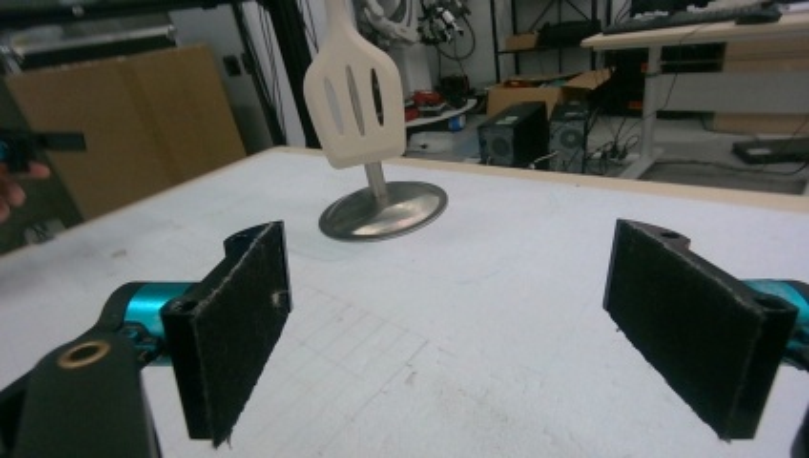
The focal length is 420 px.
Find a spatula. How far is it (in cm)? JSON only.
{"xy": [352, 83], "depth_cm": 39.6}
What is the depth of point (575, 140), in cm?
168.2
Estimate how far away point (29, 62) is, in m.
1.669
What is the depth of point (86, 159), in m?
1.665
